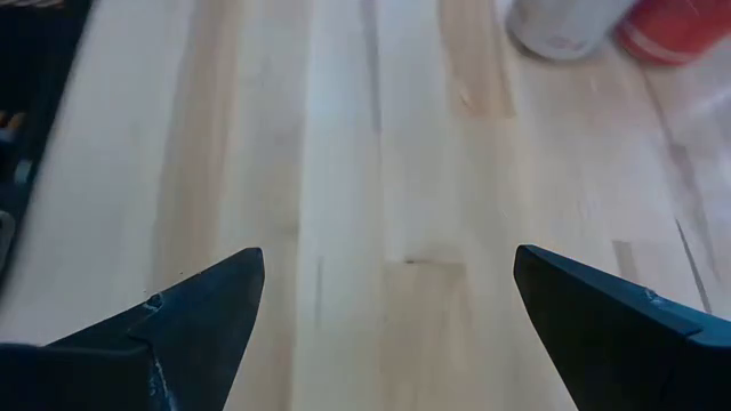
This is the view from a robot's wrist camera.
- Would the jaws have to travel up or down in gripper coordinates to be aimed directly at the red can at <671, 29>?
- Up
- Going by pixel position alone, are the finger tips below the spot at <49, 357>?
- No
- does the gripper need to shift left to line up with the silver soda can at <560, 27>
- No
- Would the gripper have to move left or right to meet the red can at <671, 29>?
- Right
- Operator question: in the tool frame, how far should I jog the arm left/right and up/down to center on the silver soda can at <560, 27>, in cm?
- Right by 11.0 cm / up by 7.7 cm
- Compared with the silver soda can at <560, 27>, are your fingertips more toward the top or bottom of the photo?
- Bottom
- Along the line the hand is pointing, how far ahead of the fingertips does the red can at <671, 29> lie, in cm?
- 15.9 cm
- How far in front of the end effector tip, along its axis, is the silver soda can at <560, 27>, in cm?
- 15.4 cm
